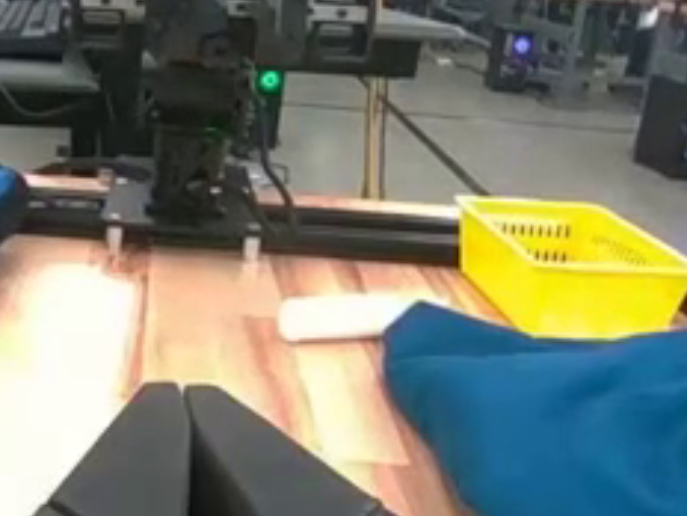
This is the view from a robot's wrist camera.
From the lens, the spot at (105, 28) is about 1.057 metres away.
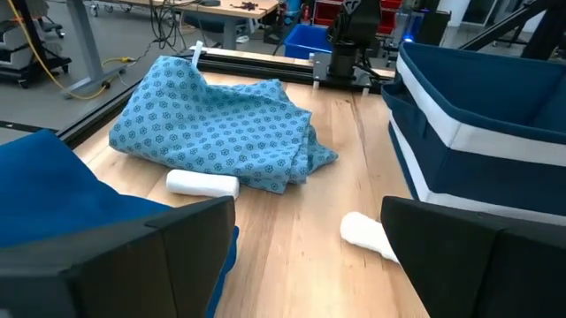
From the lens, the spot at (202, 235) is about 0.081 metres away.
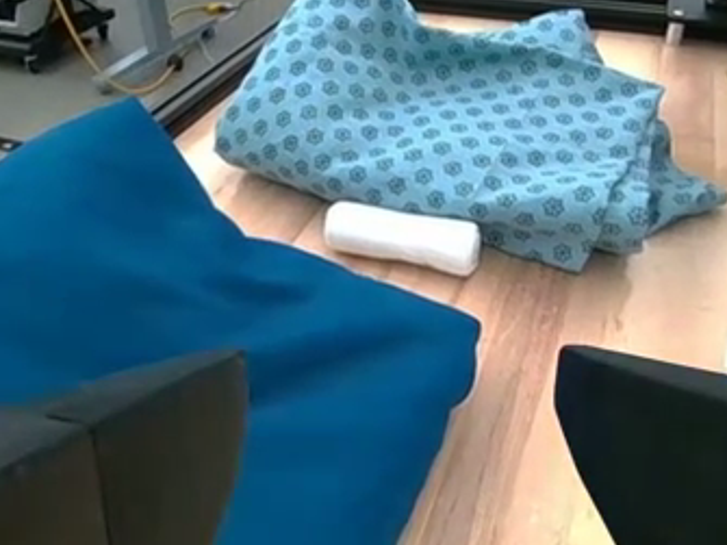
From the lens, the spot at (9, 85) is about 2.538 metres away.
